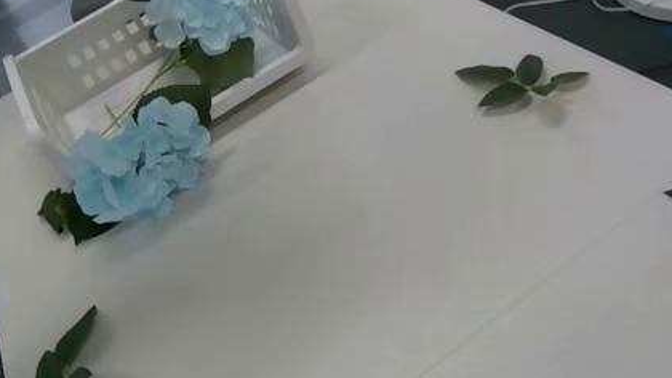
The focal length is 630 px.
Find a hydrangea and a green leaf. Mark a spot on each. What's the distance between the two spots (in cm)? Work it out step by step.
Hydrangea: at (141, 170), depth ≈ 71.4 cm
Green leaf: at (74, 341), depth ≈ 64.6 cm
Gap in the image plane ≈ 18.5 cm
Depth gap = 71.4 − 64.6 = 6.8 cm
Straight-line distance = √(gap in the image plane² + depth gap²) = √(18.5² + 6.8²) = 19.7 cm
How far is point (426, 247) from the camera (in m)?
0.600
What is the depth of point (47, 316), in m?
0.691
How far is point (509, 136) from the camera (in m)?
0.668
